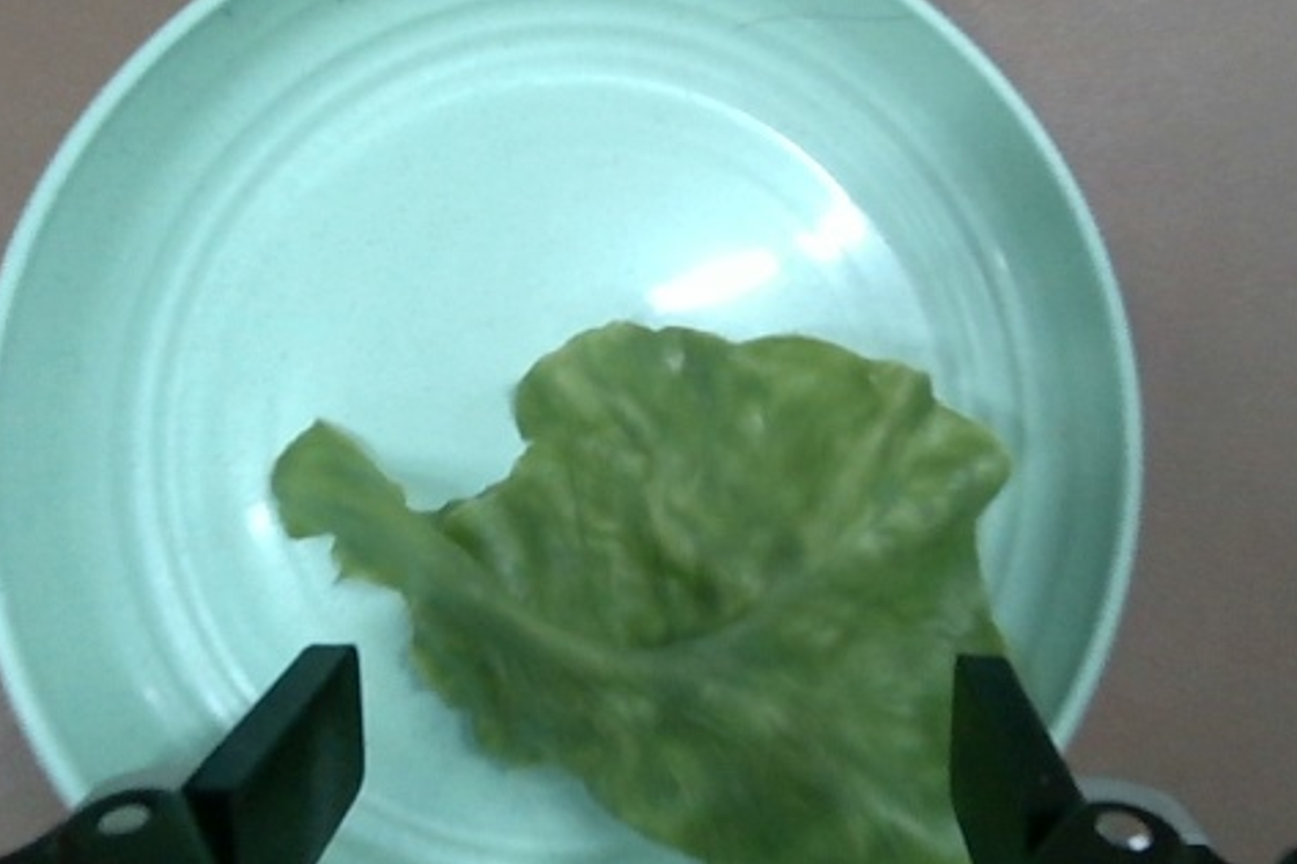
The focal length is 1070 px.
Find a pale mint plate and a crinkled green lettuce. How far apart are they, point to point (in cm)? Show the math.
Pale mint plate: at (388, 187), depth ≈ 20.2 cm
Crinkled green lettuce: at (717, 574), depth ≈ 18.9 cm
Difference in the image plane ≈ 9.4 cm
Depth difference = 20.2 - 18.9 = 1.3 cm
Distance = √(difference in the image plane² + depth difference²) = √(9.4² + 1.3²) = 9.5 cm
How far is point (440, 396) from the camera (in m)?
0.197
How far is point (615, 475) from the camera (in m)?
0.194
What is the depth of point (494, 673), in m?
0.183
